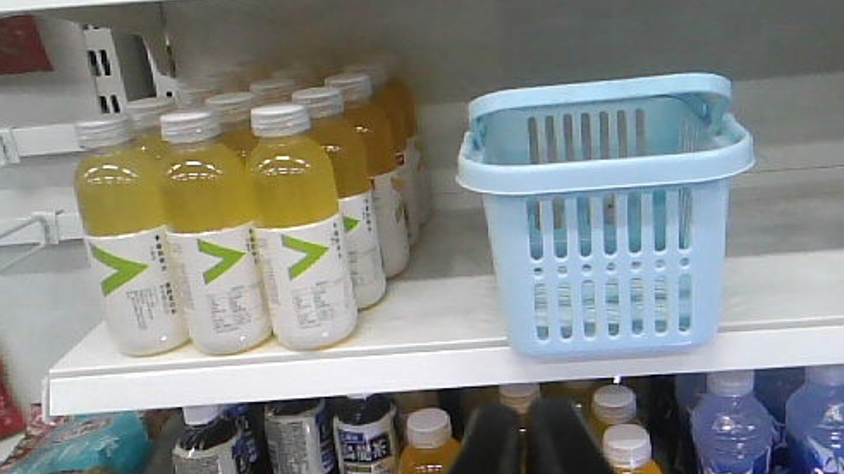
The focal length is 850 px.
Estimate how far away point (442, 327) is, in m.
0.682
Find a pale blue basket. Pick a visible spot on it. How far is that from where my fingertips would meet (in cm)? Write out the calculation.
Where the fingertips would meet: at (520, 460), depth ≈ 12.0 cm
Pale blue basket: at (602, 179), depth ≈ 53.7 cm
Ahead = object depth − fingertip depth = 53.7 − 12.0 = 41.7 cm
Right of the fingertips ≈ 5.3 cm
Down from the fingertips ≈ -7.4 cm
Total distance = √(ahead² + right² + down²) = √(41.7² + 5.3² + (-7.4)²) = 42.7 cm
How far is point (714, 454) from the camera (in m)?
0.758
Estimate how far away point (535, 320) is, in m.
0.596
